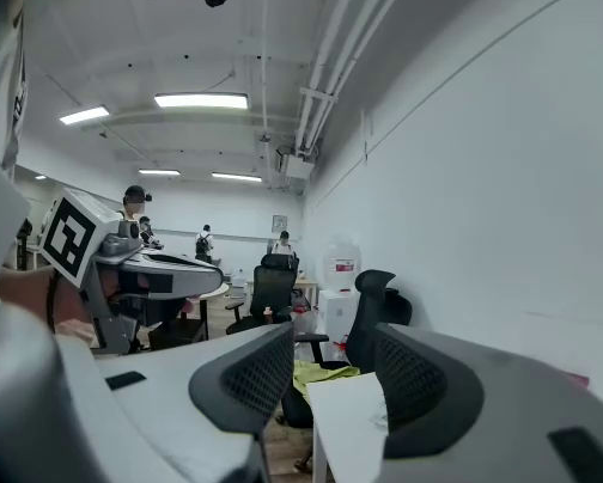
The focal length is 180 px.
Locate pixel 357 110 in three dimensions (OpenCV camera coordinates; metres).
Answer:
(0.622, -1.589, 1.809)

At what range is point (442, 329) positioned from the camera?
0.621m

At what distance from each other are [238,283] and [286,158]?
4.211m

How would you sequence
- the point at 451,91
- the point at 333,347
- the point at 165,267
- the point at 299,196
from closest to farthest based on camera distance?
1. the point at 165,267
2. the point at 451,91
3. the point at 333,347
4. the point at 299,196

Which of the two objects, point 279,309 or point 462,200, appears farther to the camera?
point 279,309

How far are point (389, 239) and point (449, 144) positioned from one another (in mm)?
697

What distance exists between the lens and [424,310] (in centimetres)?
75.5

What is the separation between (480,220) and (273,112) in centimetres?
348.7

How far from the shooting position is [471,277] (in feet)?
1.667

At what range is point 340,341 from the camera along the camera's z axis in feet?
4.832

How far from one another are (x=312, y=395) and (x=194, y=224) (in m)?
6.231

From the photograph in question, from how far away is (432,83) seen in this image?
65.4 cm

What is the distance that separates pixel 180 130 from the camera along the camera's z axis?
3.322 meters

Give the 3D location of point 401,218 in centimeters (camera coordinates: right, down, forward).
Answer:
(61.7, -14.6, 100.4)

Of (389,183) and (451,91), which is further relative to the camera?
(389,183)

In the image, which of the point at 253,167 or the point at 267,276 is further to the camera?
the point at 253,167

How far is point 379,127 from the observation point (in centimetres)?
132.5

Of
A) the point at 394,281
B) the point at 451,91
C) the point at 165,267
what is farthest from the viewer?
the point at 394,281

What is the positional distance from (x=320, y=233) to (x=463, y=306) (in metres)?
2.826

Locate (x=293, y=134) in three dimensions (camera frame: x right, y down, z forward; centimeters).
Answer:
(-19.1, -199.4, 309.4)

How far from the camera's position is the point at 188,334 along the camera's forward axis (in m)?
1.430

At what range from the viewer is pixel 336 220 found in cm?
237.0

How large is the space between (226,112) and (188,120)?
926 millimetres
